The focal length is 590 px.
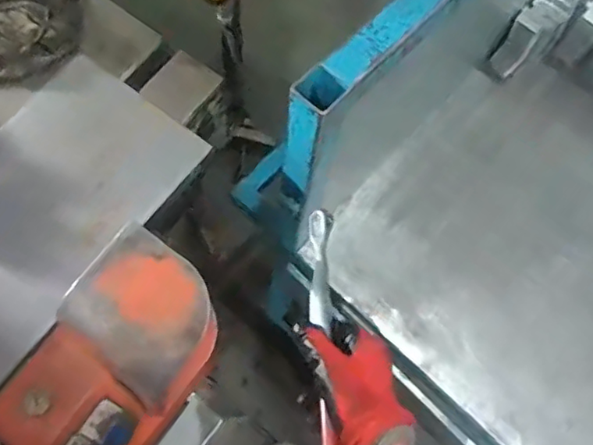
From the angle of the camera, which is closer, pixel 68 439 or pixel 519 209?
pixel 68 439

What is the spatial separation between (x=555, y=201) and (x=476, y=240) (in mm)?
131

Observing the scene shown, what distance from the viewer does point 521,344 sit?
85.4cm

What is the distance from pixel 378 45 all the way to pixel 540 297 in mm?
515

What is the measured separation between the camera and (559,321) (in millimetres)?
868

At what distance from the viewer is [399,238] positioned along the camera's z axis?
35.19 inches

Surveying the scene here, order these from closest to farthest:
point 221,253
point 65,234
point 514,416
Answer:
1. point 65,234
2. point 514,416
3. point 221,253

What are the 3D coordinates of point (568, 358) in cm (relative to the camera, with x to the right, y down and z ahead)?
(36.7, 18.4, 85.0)

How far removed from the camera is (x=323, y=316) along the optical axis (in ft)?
1.813

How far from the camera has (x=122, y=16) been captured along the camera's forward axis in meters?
0.665

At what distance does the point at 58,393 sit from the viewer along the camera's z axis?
53.5 cm

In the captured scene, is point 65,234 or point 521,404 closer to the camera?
point 65,234

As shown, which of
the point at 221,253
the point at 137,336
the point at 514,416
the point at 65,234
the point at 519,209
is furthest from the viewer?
the point at 221,253

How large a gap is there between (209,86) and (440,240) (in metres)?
0.426

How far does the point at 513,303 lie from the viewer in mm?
871

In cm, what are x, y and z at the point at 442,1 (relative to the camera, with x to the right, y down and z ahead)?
(13.2, -20.2, 54.3)

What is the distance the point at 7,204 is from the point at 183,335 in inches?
9.37

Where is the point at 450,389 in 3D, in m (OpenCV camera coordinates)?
(0.203, 0.222, 0.821)

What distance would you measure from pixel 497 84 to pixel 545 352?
1.358 ft

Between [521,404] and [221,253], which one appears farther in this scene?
[221,253]

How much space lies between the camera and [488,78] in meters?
0.968

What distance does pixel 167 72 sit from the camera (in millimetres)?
654

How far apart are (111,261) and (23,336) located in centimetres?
11.3
